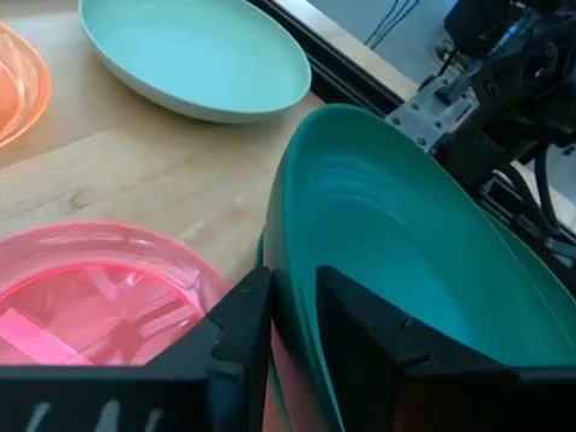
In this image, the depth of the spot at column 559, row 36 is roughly 11 inches.
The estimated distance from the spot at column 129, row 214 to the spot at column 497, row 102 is 12 inches.
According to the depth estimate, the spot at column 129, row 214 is 9 inches from the camera.
